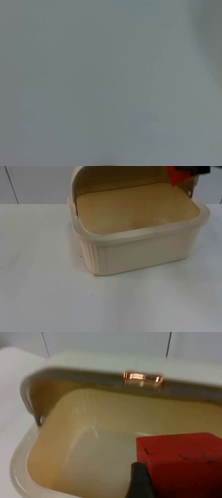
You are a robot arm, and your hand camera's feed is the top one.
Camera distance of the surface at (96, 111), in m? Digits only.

0.482

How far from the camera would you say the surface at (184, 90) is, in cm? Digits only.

48.7

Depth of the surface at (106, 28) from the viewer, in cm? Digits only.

53.3

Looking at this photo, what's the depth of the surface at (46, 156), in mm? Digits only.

462

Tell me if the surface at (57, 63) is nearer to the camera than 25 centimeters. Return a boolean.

false

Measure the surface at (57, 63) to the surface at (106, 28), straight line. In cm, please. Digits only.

7.3

